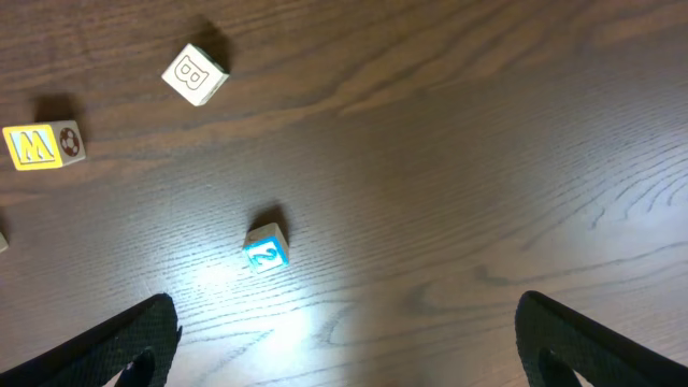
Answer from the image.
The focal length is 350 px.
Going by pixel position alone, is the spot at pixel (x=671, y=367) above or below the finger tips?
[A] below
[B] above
A

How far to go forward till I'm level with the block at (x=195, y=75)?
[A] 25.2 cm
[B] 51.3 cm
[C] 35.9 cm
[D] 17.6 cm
D

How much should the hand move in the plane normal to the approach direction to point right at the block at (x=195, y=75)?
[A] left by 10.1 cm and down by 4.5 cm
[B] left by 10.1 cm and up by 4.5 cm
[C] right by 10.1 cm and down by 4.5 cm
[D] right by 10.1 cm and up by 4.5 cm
B

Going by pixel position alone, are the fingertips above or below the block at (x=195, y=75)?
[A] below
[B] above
A

